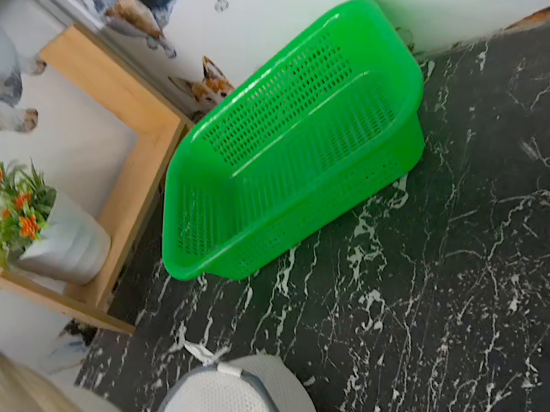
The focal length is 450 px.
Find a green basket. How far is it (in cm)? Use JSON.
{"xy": [311, 135], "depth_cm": 67.5}
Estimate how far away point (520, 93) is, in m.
0.48
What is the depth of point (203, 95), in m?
0.95
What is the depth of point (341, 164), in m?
0.46
